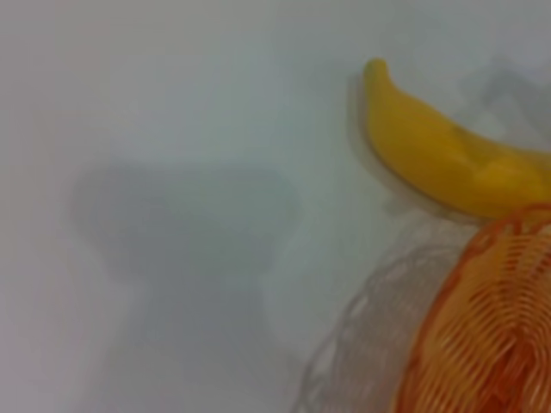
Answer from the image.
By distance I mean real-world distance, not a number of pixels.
### Measure the straight-line distance from point (x=195, y=22) to point (x=536, y=163). Answer in a sentence.
The direct distance between point (x=195, y=22) and point (x=536, y=163) works out to 209 mm.

### What's the as-the-crow-flies distance from point (x=376, y=312) to point (x=173, y=364)? Answer in a sentence.
The direct distance between point (x=376, y=312) and point (x=173, y=364) works out to 99 mm.

### Checking: how far is point (x=504, y=262) from my camera right now? Tell me briefly.
The distance from the camera to point (x=504, y=262) is 254 mm.

### Tell me how far into the scene point (x=173, y=364) sits, measured from the camera. Tell me briefly.
The camera is separated from point (x=173, y=364) by 219 mm.

### Report the depth value at point (x=536, y=163). Answer in a sentence.
Seen from the camera, point (x=536, y=163) lies at a depth of 285 mm.

### Which is the closer of the two, point (x=376, y=312) or point (x=367, y=131)? Answer in a sentence.
In the comparison between point (x=376, y=312) and point (x=367, y=131), the closer to the camera is point (x=376, y=312).

### I want to know how far point (x=195, y=22) is from the camera. Tell me briefly.
The depth of point (x=195, y=22) is 315 mm.

### Please report the distance between the lens and point (x=338, y=15). Tell me briefly.
Looking through the camera, point (x=338, y=15) is about 352 mm away.

